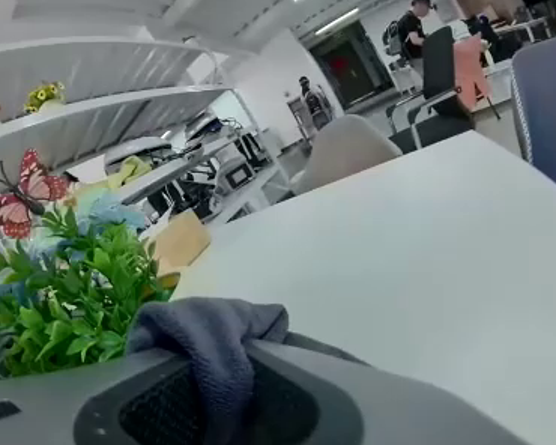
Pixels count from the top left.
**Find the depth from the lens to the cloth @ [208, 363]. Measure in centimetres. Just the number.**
7.1

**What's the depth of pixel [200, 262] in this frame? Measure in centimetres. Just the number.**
37.9

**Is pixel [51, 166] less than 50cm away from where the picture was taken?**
No

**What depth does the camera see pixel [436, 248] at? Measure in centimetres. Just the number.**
17.3

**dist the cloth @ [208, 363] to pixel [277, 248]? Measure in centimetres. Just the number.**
23.2

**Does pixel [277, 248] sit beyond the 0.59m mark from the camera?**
No

